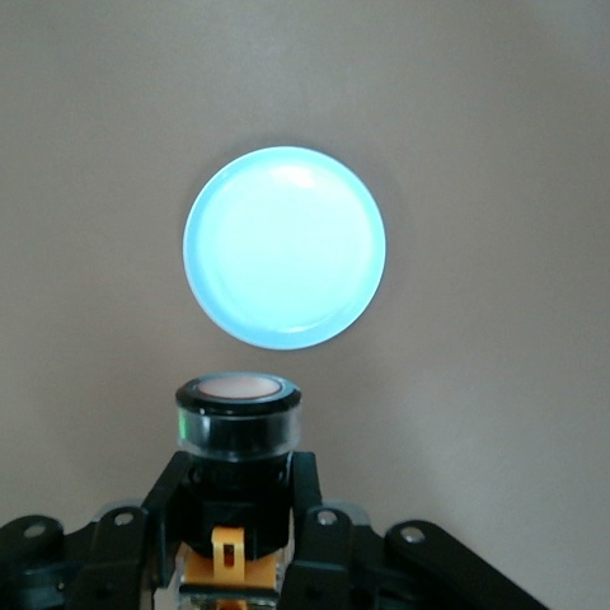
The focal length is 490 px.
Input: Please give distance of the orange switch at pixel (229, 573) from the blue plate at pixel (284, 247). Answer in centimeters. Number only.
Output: 36.2
